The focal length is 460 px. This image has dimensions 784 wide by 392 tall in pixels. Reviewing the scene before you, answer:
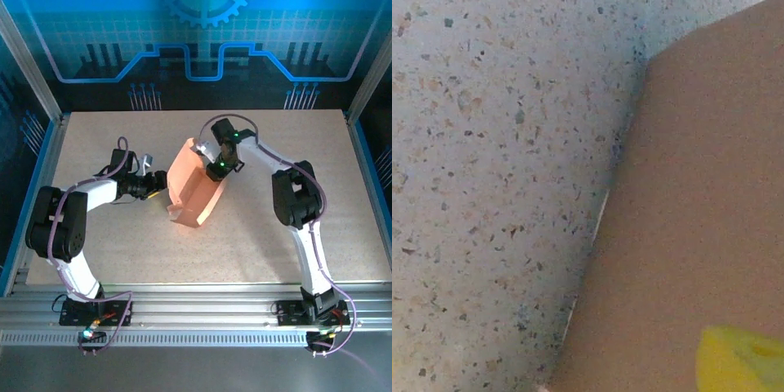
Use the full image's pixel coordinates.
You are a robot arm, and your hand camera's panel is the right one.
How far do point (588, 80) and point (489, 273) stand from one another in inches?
3.34

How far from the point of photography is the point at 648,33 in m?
0.210

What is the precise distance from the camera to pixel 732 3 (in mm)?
275

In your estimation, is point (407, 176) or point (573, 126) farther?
point (573, 126)

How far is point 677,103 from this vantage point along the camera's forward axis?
0.588 ft

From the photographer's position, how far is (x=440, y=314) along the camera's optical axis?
0.136 m

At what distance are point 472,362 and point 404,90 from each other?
0.089m

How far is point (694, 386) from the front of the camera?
13.1 cm

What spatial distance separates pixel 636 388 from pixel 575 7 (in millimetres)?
136

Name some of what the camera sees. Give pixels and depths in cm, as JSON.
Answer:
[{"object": "box", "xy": [769, 170], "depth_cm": 13.8}]

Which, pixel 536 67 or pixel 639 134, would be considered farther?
pixel 639 134

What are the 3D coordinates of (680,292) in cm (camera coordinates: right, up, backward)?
(2.8, -3.0, -14.7)

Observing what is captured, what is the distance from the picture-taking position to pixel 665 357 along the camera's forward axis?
0.142 meters

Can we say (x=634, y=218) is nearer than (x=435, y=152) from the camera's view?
No

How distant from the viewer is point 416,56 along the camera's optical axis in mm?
123

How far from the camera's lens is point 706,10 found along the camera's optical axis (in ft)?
0.823

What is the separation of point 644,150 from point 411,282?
4.05 inches

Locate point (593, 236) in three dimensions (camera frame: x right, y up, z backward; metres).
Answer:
(0.002, -0.016, -0.189)
